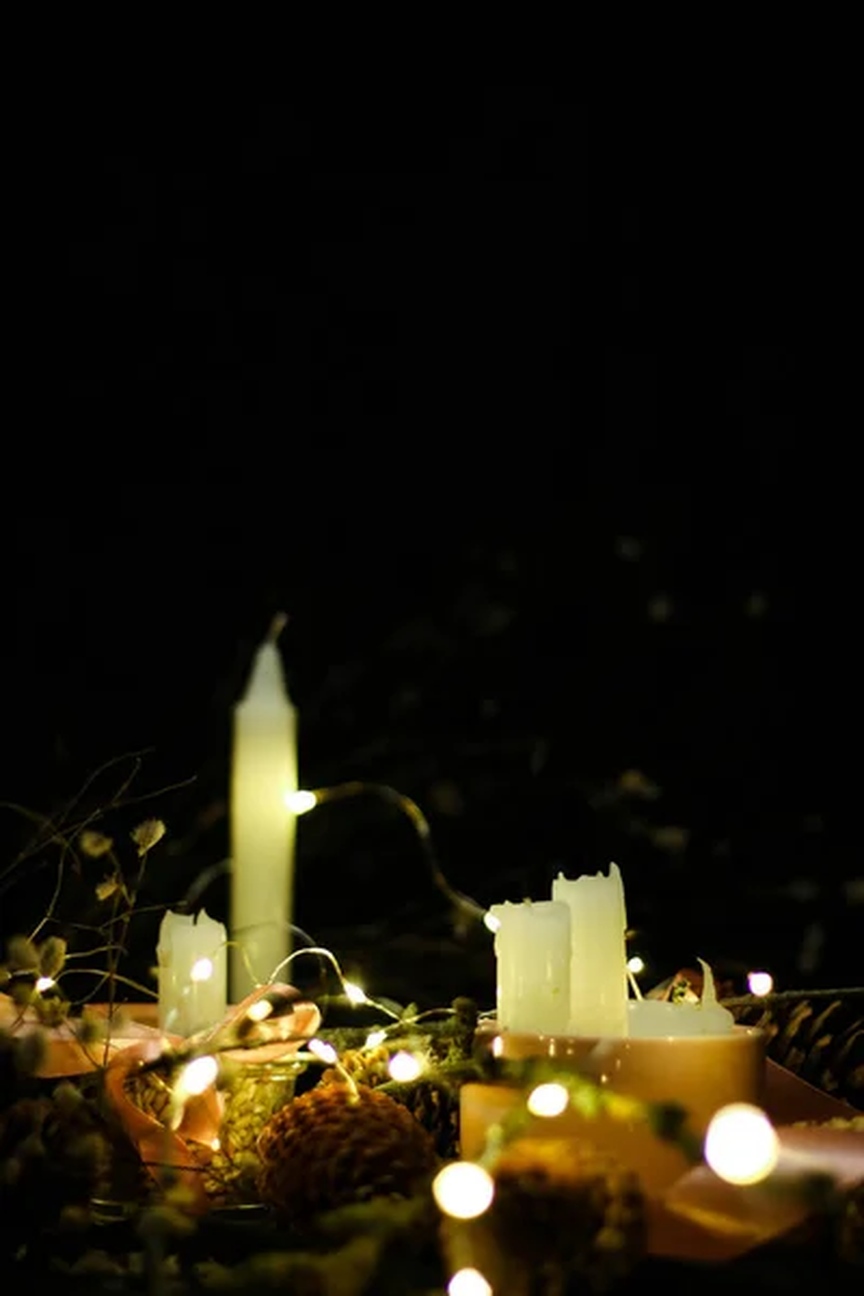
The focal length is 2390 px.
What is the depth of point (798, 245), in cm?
102.9
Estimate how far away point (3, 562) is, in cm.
106.8
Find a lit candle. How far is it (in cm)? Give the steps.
Location: (262, 821)
Edge pixels: (240, 999), (279, 618)
Size in the image = √((279 − 240)² + (999 − 618)²) = 383 px
Physical size ≈ 13.4 cm
Distance = focal length × physical size / size in the image = 2390 × 13.4 / 383 = 83.6 cm
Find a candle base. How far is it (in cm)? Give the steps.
Location: (627, 1076)
Edge pixels: (461, 1104), (763, 1078)
Size in the image = √((763 − 461)² + (1104 − 1078)²) = 303 px
Physical size ≈ 7.9 cm
Distance = focal length × physical size / size in the image = 2390 × 7.9 / 303 = 62.3 cm
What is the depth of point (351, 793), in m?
1.10
